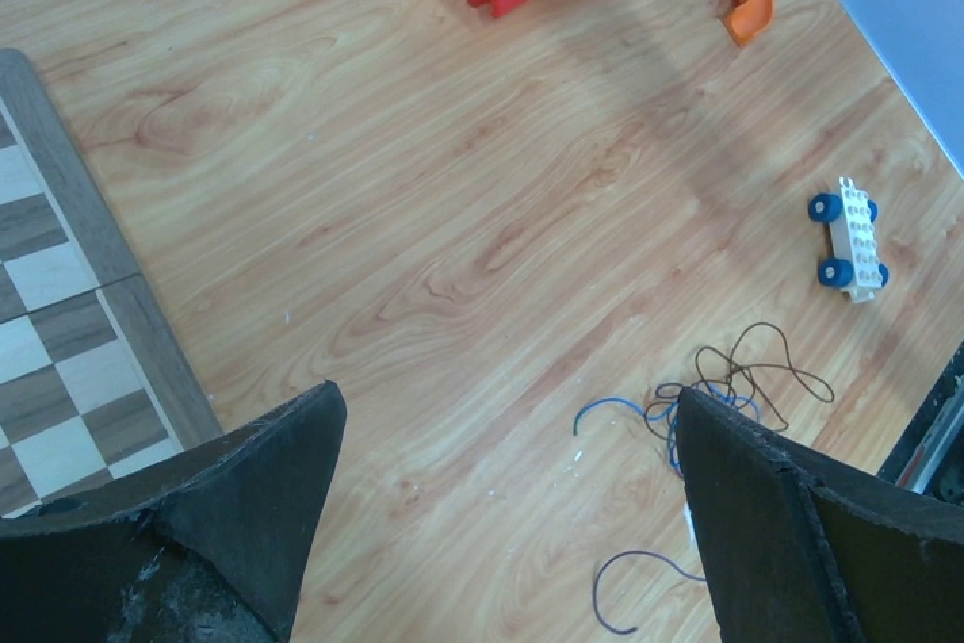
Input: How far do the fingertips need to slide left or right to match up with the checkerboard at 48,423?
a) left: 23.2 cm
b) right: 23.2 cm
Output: a)
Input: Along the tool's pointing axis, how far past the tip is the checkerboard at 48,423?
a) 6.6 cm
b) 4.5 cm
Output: a)
